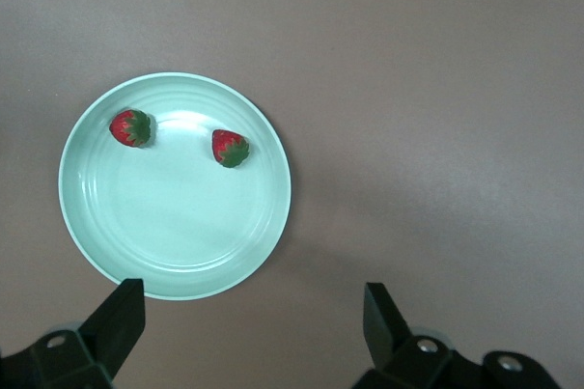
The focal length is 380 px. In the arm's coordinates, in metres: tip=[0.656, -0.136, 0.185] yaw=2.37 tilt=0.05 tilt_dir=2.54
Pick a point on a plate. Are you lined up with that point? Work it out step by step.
Plate: pixel (174, 220)
Spot straight below the gripper: (258, 213)
Offset right in the picture ~ -0.078 m
Offset up in the picture ~ -0.005 m
Picture right, in the arm's axes = (cos(yaw), sin(yaw)) = (cos(2.37), sin(2.37)) = (-0.717, 0.697)
Picture up, in the arm's axes = (-sin(yaw), cos(yaw)) = (-0.697, -0.717)
Move = offset right * picture right + offset up * picture up = -0.078 * (-0.717, 0.697) + (-0.005) * (-0.697, -0.717) = (0.059, -0.051) m
Goal = tip + move = (0.656, -0.136) + (0.059, -0.051) = (0.715, -0.187) m
Length of the move = sqrt(0.059**2 + (-0.051)**2) = 0.078 m
Lined up (within 0.02 m)? 0.078 >= 0.02, so no
